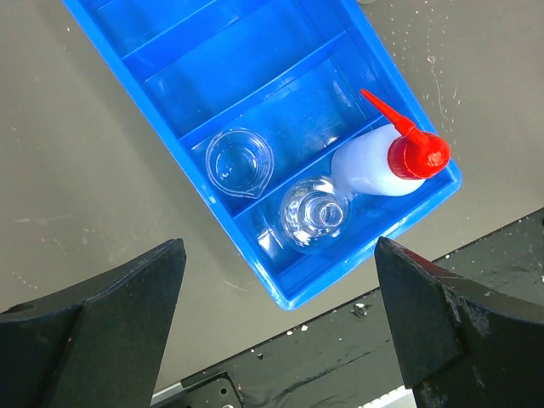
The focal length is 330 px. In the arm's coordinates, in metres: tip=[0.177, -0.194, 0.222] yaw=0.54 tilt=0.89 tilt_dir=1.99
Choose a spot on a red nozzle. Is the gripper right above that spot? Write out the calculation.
Red nozzle: pixel (418, 155)
Spot straight below the gripper: (253, 224)
Error right in the picture ≈ 0.102 m
Error up in the picture ≈ 0.052 m
Picture right, in the arm's axes = (cos(yaw), sin(yaw)) = (cos(0.54), sin(0.54)) = (0.858, 0.514)
Picture up, in the arm's axes = (-sin(yaw), cos(yaw)) = (-0.514, 0.858)
Move = error right × picture right + error up × picture up = 0.102 × (0.858, 0.514) + 0.052 × (-0.514, 0.858) = (0.061, 0.097) m
Target = tip + move = (0.177, -0.194) + (0.061, 0.097) = (0.238, -0.097) m
Length of the move = √(0.061² + 0.097²) = 0.115 m
Lined up (within 0.02 m)? 0.115 ≥ 0.02, so no
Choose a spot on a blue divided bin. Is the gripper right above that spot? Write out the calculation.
Blue divided bin: pixel (199, 65)
Spot straight below the gripper: (253, 224)
Error right in the picture ≈ -0.055 m
Error up in the picture ≈ 0.163 m
Picture right, in the arm's axes = (cos(yaw), sin(yaw)) = (cos(0.54), sin(0.54)) = (0.858, 0.514)
Picture up, in the arm's axes = (-sin(yaw), cos(yaw)) = (-0.514, 0.858)
Move = error right × picture right + error up × picture up = -0.055 × (0.858, 0.514) + 0.163 × (-0.514, 0.858) = (-0.131, 0.112) m
Target = tip + move = (0.177, -0.194) + (-0.131, 0.112) = (0.046, -0.082) m
Length of the move = √((-0.131)² + 0.112²) = 0.172 m
Lined up (within 0.02 m)? 0.172 ≥ 0.02, so no
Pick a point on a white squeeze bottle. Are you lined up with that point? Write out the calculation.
White squeeze bottle: pixel (389, 161)
Spot straight below the gripper: (253, 224)
Error right in the picture ≈ 0.093 m
Error up in the picture ≈ 0.050 m
Picture right, in the arm's axes = (cos(yaw), sin(yaw)) = (cos(0.54), sin(0.54)) = (0.858, 0.514)
Picture up, in the arm's axes = (-sin(yaw), cos(yaw)) = (-0.514, 0.858)
Move = error right × picture right + error up × picture up = 0.093 × (0.858, 0.514) + 0.050 × (-0.514, 0.858) = (0.054, 0.091) m
Target = tip + move = (0.177, -0.194) + (0.054, 0.091) = (0.231, -0.103) m
Length of the move = √(0.054² + 0.091²) = 0.106 m
Lined up (within 0.02 m)? 0.106 ≥ 0.02, so no
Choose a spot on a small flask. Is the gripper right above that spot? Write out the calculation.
Small flask: pixel (314, 208)
Spot straight below the gripper: (253, 224)
Error right in the picture ≈ 0.050 m
Error up in the picture ≈ 0.015 m
Picture right, in the arm's axes = (cos(yaw), sin(yaw)) = (cos(0.54), sin(0.54)) = (0.858, 0.514)
Picture up, in the arm's axes = (-sin(yaw), cos(yaw)) = (-0.514, 0.858)
Move = error right × picture right + error up × picture up = 0.050 × (0.858, 0.514) + 0.015 × (-0.514, 0.858) = (0.035, 0.039) m
Target = tip + move = (0.177, -0.194) + (0.035, 0.039) = (0.212, -0.155) m
Length of the move = √(0.035² + 0.039²) = 0.052 m
Lined up (within 0.02 m)? 0.052 ≥ 0.02, so no
